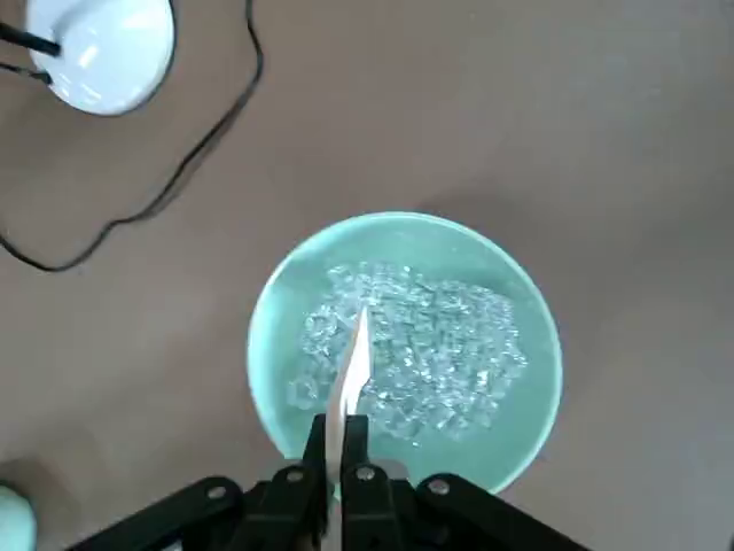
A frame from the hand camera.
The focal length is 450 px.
Query: Camera-to-pale wooden spoon located at (348, 383) range?
(A) 54.1 cm
(B) 29.7 cm
(C) 16.3 cm
Result: C
Query: Estimate how far from the lens pixel (491, 318) is.
(A) 32.4 cm
(B) 46.2 cm
Result: A
Query: Is it pixel (293, 521) or pixel (694, 56) that's farther from the camera?
(A) pixel (694, 56)
(B) pixel (293, 521)
Result: A
Query: Which is more close to camera, pixel (468, 163) or pixel (353, 413)?
(A) pixel (468, 163)
(B) pixel (353, 413)
Result: B
